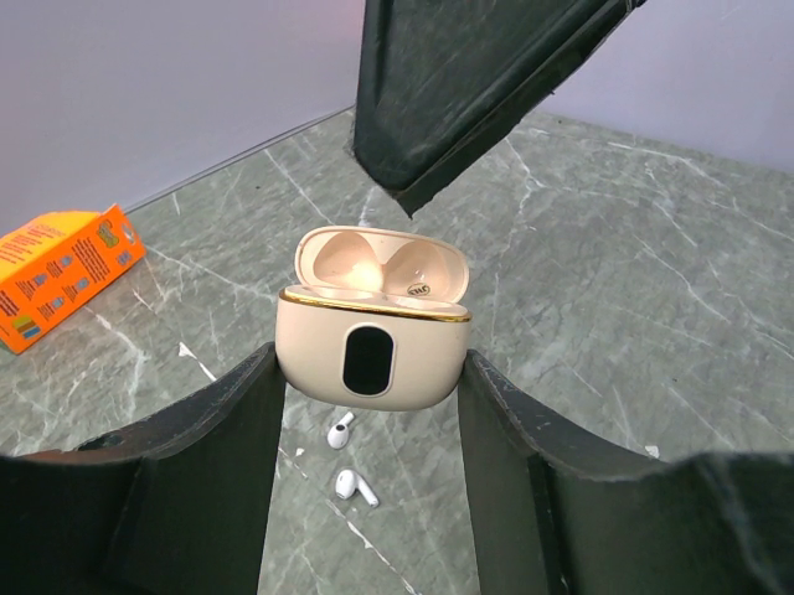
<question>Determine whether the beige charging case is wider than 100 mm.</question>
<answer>No</answer>
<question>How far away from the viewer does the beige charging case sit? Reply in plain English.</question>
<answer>The beige charging case has a depth from the camera of 126 mm.</answer>
